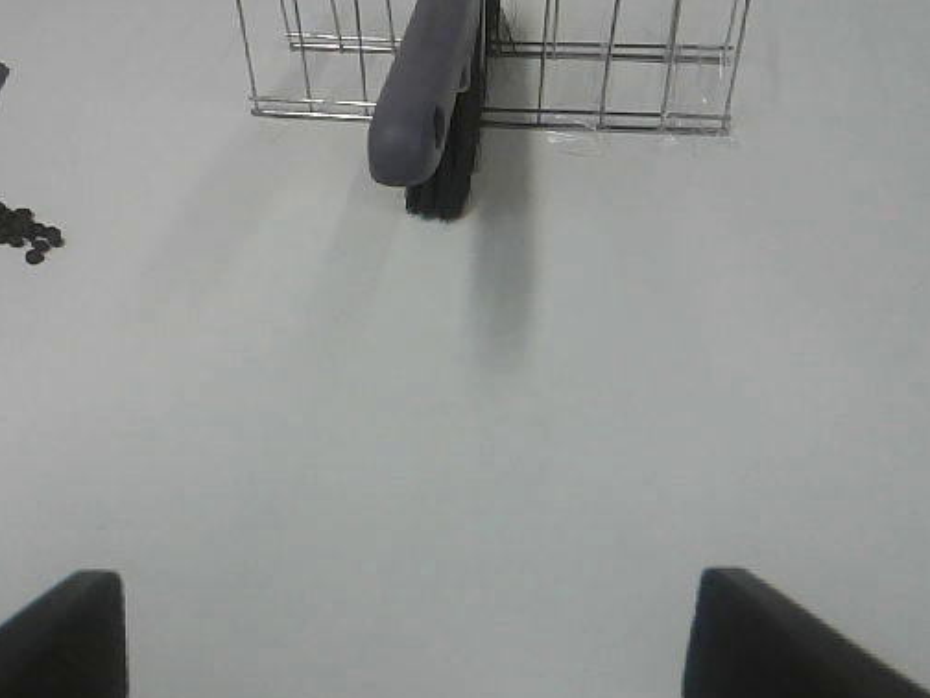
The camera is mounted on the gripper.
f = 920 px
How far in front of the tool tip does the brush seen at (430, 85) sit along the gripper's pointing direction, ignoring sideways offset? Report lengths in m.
0.282 metres.
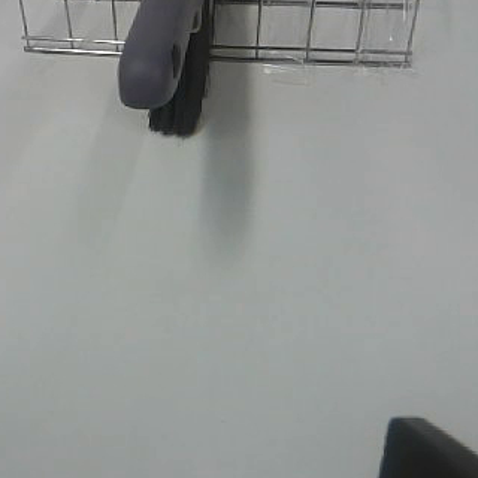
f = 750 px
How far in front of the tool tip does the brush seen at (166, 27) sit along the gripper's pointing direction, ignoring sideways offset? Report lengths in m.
0.281 metres.
